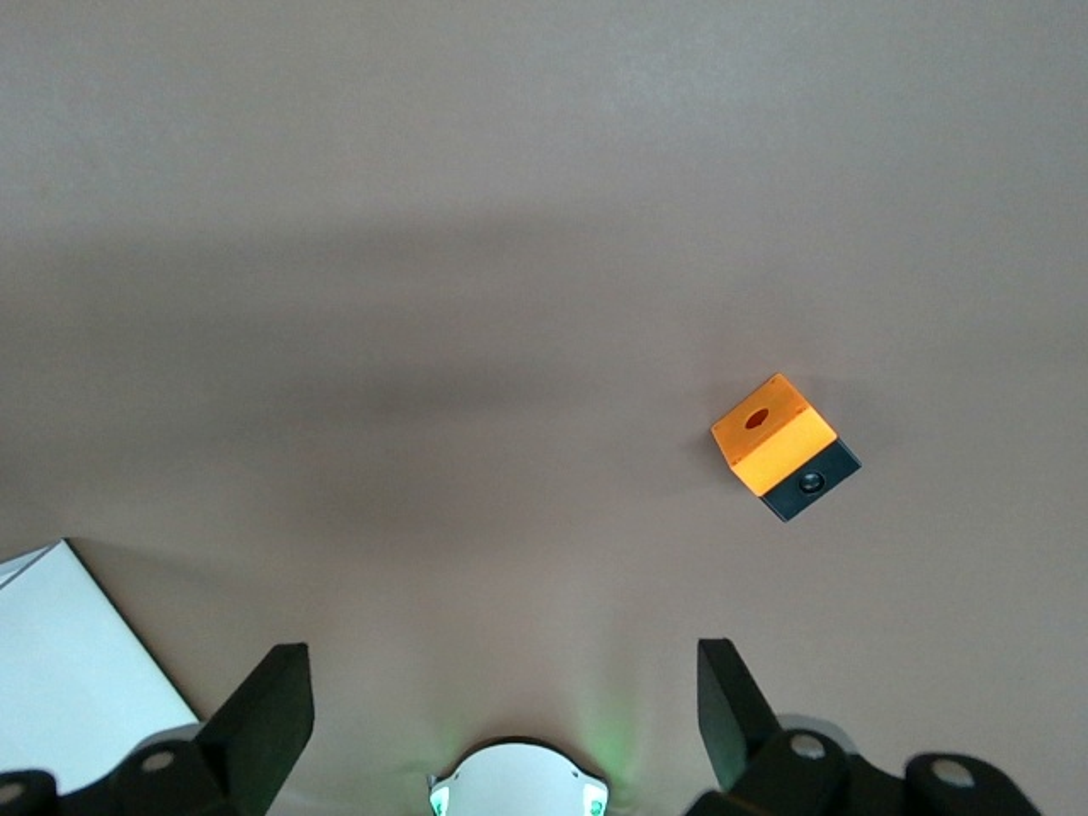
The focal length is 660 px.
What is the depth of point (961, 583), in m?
0.59
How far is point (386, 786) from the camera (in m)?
0.70
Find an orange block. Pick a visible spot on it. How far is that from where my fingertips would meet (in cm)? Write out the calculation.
Where the fingertips would meet: at (504, 650), depth ~ 16.4 cm
Orange block: at (772, 432), depth ~ 46.3 cm
Ahead = object depth - fingertip depth = 46.3 - 16.4 = 29.9 cm
Right of the fingertips ~ 16.9 cm
Down from the fingertips ~ -4.4 cm
Distance = sqrt(ahead**2 + right**2 + down**2) = sqrt(29.9**2 + 16.9**2 + (-4.4)**2) = 34.6 cm
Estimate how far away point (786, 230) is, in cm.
47.6
